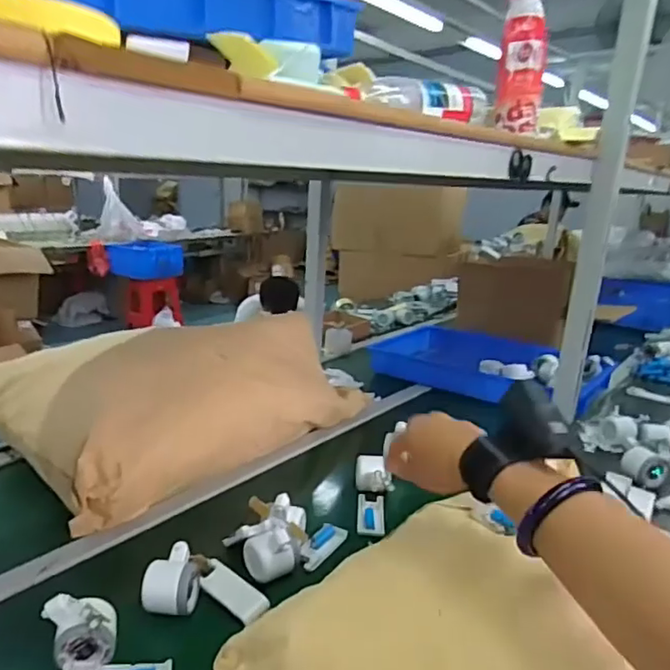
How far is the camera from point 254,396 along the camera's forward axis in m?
0.988

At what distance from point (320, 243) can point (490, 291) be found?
676 mm

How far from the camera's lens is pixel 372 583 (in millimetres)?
459

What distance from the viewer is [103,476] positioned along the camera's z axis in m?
0.747

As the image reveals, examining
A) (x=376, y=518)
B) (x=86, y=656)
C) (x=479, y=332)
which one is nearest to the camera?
(x=86, y=656)

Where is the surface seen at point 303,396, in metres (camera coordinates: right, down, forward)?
(-0.062, 0.122, 1.102)

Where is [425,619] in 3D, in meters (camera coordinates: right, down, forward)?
(0.067, 0.213, 0.413)

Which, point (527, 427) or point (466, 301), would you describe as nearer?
point (527, 427)

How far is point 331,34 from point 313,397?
61.4 cm

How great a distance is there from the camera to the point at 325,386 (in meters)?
1.169

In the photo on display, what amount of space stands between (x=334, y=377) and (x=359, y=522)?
0.593 metres

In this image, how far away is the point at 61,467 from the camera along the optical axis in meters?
0.761

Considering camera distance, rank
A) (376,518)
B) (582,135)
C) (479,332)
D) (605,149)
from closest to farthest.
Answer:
1. (376,518)
2. (582,135)
3. (605,149)
4. (479,332)

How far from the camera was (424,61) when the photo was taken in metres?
2.645

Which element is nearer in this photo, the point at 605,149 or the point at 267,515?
the point at 267,515

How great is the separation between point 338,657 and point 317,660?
0.017m

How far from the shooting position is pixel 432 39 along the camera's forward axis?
2544 millimetres

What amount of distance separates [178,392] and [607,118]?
89.5 centimetres

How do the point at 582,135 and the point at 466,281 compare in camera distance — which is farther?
the point at 466,281

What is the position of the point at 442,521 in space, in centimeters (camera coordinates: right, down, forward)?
(10.7, 18.7, 56.3)

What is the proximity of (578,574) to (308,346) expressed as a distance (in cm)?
89.3

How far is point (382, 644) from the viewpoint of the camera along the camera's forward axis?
0.411m

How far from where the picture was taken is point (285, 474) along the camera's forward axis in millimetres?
1035
